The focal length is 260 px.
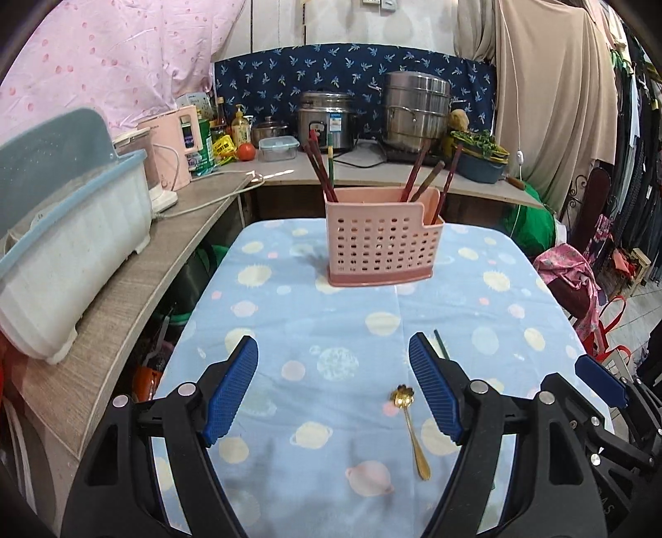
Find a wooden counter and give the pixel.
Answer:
(123,314)

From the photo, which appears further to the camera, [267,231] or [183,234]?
[267,231]

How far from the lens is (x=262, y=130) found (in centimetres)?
100.3

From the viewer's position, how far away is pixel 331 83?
3.215 ft

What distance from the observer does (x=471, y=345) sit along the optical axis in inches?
12.10

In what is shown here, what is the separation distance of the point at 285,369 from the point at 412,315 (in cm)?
19.6

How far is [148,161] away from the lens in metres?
0.517

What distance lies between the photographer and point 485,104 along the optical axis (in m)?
0.885

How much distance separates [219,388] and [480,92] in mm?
1424

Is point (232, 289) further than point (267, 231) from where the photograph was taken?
No

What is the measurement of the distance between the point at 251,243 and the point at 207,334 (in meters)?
0.239

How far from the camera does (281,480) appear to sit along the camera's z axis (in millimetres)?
188

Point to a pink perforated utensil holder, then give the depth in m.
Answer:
[382,242], 0.366 m

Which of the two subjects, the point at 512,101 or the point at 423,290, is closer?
the point at 423,290

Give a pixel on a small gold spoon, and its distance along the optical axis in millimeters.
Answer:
(409, 428), 231 millimeters

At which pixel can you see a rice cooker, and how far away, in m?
(326,120), 0.856 m

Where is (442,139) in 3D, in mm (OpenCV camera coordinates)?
(433, -507, 841)

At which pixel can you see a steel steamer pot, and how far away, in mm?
(416,110), 742 mm

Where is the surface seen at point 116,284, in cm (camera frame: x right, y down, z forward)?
(-36.2, 2.7, 31.3)

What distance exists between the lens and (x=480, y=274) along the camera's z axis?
16.83 inches

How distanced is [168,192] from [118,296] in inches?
14.41

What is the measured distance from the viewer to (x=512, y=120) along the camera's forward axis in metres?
0.850

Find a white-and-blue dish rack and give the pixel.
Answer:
[62, 257]
